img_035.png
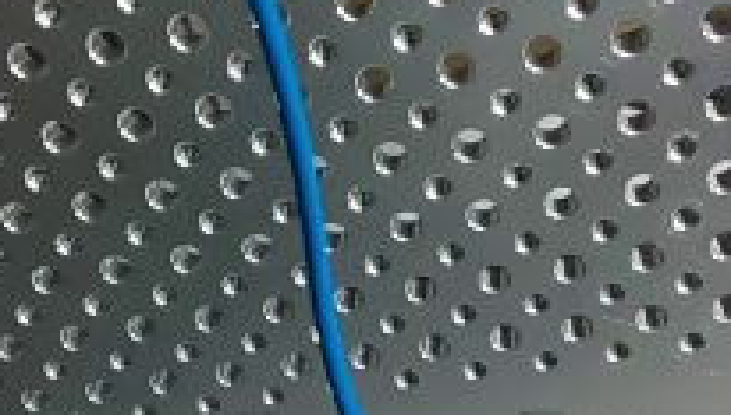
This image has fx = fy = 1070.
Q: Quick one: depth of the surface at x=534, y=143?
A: Somewhere near 262 millimeters.
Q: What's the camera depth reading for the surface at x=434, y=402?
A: Looks like 304 millimeters.
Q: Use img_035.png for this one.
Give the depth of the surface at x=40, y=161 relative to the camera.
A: I'd say 272 millimeters.
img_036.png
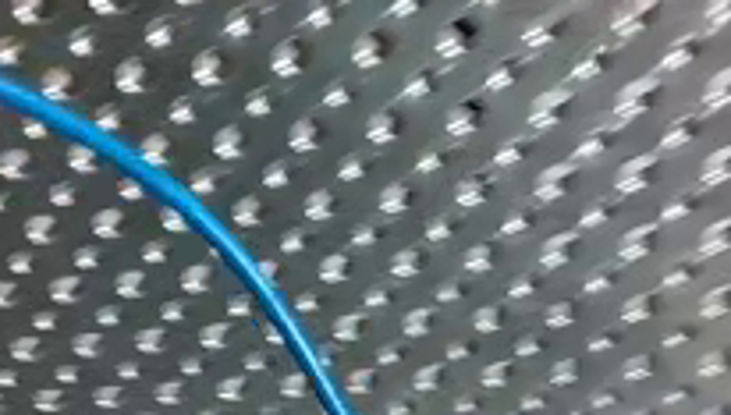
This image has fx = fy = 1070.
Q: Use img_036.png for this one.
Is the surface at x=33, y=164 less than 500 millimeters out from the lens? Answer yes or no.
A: yes
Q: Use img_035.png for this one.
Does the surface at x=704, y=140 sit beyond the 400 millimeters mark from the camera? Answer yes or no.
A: no
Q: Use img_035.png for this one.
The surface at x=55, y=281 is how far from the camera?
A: 295 millimeters, roughly.
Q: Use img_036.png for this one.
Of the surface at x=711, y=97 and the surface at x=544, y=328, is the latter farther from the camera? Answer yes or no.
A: yes
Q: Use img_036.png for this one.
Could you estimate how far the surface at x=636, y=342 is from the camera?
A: 288 millimeters, roughly.
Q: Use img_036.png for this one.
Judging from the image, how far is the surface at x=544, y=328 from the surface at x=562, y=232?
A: That's roughly 31 millimeters.
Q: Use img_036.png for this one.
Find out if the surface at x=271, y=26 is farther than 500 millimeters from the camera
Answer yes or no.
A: no
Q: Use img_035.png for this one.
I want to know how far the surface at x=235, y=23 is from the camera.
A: About 251 millimeters from the camera.
